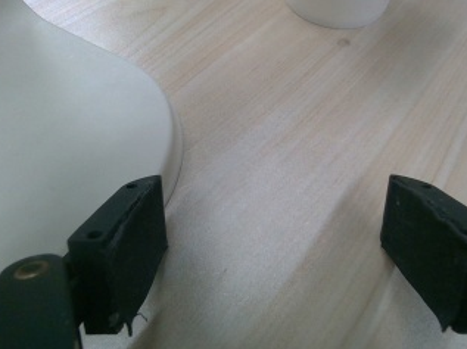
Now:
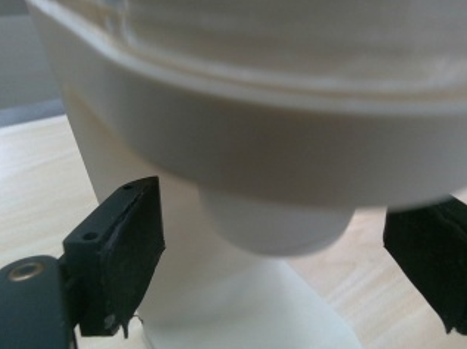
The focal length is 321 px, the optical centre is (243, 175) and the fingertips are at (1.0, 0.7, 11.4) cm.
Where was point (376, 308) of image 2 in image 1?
[192, 49]
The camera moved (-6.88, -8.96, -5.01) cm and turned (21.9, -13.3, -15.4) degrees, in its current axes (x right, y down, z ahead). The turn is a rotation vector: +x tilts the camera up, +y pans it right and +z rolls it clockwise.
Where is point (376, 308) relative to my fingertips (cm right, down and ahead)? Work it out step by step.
In image 1: (192, 49)
Lens distortion: small
Corrected for the turn = (192, 49) rotated by (-21.9, 13.3, 15.4) degrees = (285, 178)
Shift in y = 178 - 308 = -130 px
Pixels from centre = 178 - 175 = 3 px
Depth = (focal length · move down - pixels from centre · move ahead) / shift = (321 · (-8.96) - 3 · (-5.01)) / (-130) = (-2876.16 - (-15.03)) / (-130) = -2861.13 / (-130) = 22.0 cm
Right of the camera = (x - centre x) · depth / focal length = (376 - 243) · 22.0 / 321 = 9.1 cm
Down from the camera = (y - centre y) · depth / focal length = (308 - 175) · 22.0 / 321 = 9.1 cm
Offset = (right, down, depth) - fingertips = (9.1, 9.1, 22.0) - (1.0, 0.7, 11.4) = (8.1, 8.4, 10.6) cm
Between the fingers? no
